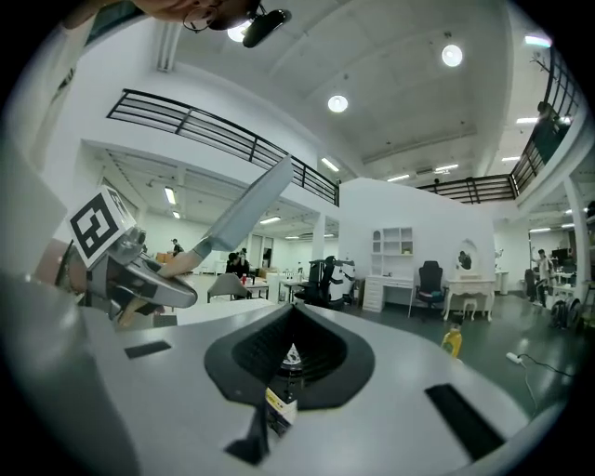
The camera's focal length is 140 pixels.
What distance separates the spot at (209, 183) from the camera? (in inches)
Somewhere near 113.4 inches.

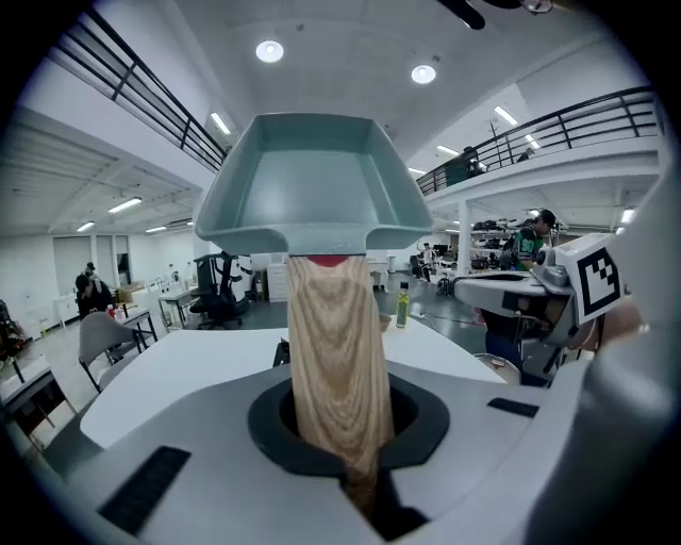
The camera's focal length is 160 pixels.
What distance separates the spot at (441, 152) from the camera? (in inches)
Somewhere near 200.2 inches.

